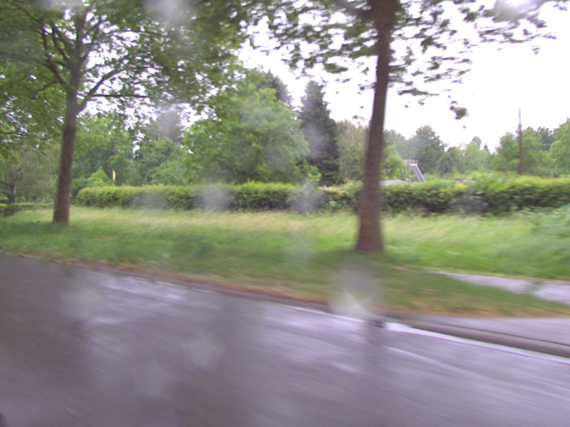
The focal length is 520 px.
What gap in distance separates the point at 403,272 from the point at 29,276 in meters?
7.03

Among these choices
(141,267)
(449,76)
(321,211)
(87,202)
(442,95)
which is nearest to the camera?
(141,267)

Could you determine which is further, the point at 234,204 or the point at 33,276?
the point at 234,204

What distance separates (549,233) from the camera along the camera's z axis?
16190 millimetres

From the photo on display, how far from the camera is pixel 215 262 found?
9771 millimetres

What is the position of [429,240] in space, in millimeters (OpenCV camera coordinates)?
(5764, 1043, 20454)

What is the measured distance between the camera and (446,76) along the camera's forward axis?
12.4m

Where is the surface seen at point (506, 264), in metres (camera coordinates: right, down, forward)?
(6.32, 1.41, 14.60)

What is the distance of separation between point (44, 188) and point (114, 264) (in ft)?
164

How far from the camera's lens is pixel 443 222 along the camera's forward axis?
79.1 feet

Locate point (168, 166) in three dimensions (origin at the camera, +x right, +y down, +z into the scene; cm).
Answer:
(-1764, -705, 7998)

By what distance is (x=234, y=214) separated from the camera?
1358 inches

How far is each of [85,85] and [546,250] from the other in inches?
805

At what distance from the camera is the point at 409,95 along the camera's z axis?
11.9 metres

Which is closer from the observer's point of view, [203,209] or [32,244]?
[32,244]

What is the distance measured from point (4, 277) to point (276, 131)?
2941 cm

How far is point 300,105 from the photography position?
61205 mm

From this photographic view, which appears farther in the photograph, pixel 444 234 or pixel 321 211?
pixel 321 211

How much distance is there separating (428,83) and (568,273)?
6102mm

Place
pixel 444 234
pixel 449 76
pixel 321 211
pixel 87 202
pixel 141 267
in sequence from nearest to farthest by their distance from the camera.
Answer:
pixel 141 267
pixel 449 76
pixel 444 234
pixel 321 211
pixel 87 202

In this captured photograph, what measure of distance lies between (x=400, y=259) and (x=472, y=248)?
9390mm

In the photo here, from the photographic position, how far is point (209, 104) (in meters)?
22.5

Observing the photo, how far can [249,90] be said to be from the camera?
2180 centimetres
